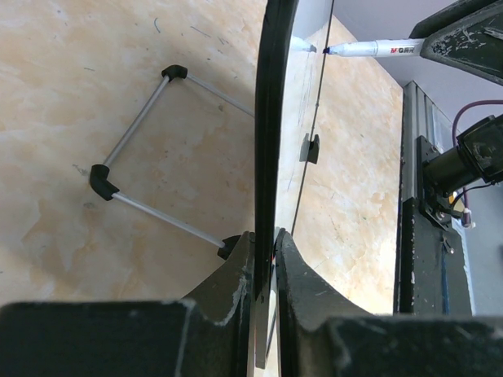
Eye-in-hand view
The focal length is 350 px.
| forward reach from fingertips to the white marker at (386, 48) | 12.2 centimeters |
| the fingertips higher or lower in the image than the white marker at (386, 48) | lower |
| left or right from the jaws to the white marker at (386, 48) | right |
